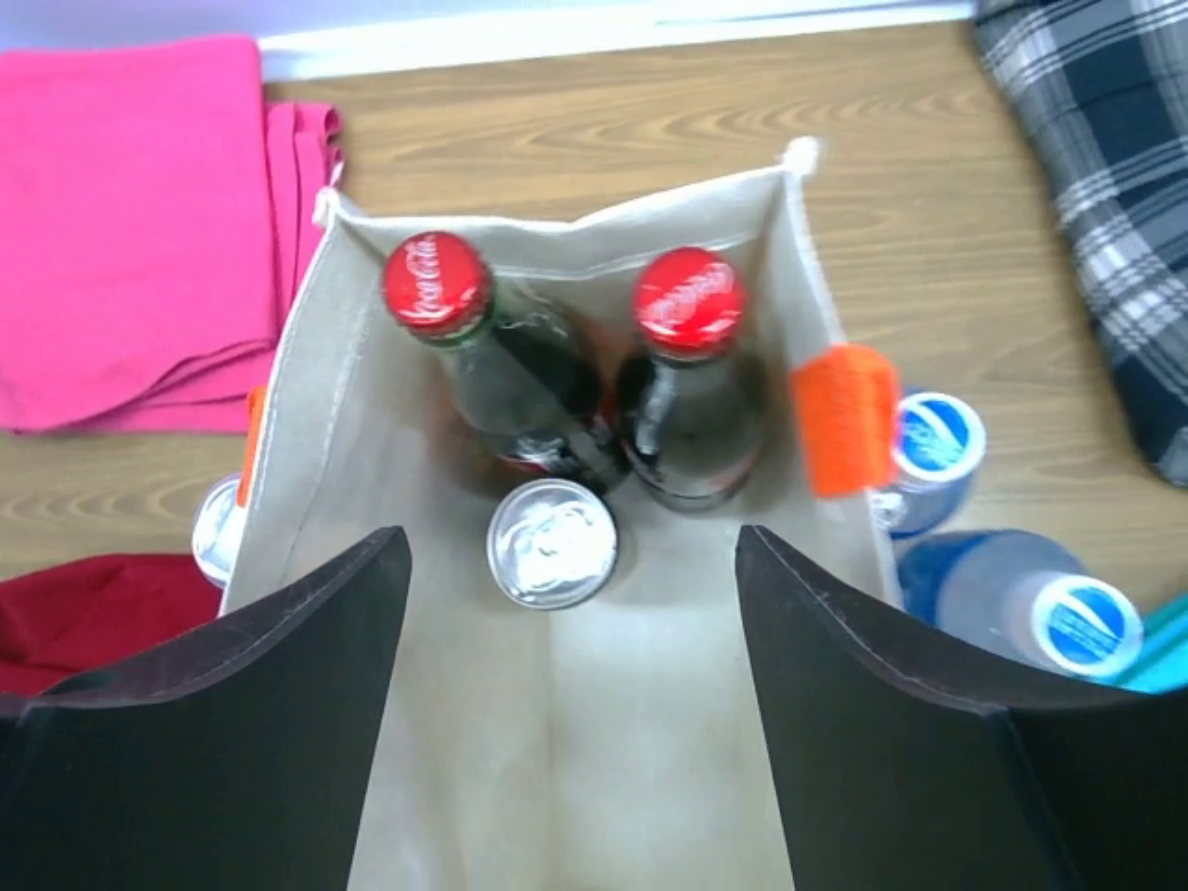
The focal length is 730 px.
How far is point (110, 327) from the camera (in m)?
0.486
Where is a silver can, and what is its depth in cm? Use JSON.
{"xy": [550, 533], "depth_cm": 30.6}
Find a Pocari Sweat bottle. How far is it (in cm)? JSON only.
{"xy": [1008, 593], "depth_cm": 24.1}
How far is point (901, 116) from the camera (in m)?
0.471
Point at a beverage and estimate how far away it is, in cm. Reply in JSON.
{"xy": [526, 381], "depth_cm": 24.8}
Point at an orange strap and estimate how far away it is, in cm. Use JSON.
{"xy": [847, 390], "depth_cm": 19.0}
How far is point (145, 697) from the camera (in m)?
0.070
